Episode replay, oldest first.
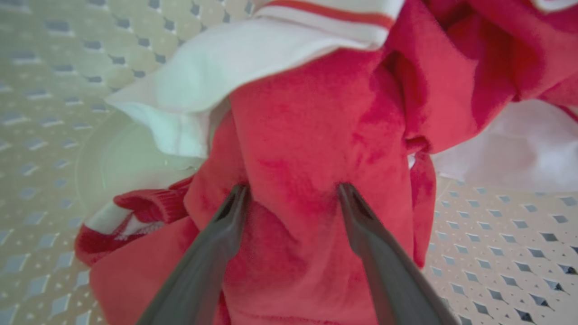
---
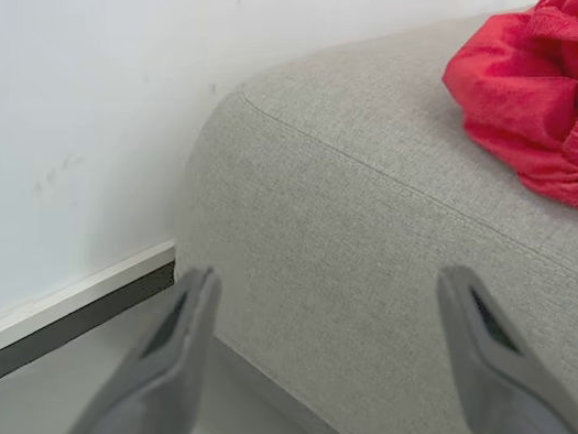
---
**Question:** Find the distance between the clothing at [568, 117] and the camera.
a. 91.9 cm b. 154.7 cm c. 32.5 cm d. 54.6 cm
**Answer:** c

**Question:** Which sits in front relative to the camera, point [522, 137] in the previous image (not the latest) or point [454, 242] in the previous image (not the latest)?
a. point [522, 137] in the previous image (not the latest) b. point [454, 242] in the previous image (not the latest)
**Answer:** a

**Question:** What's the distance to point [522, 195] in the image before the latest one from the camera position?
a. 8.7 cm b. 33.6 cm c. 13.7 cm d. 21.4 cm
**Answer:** c

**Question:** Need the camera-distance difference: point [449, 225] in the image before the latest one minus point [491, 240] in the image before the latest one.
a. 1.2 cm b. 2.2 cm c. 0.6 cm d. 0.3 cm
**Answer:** b

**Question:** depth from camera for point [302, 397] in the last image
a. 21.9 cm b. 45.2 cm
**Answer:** b

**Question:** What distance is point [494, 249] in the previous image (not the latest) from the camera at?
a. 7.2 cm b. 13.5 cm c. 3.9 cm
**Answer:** b

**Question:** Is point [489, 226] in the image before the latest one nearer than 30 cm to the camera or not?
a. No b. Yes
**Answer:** b

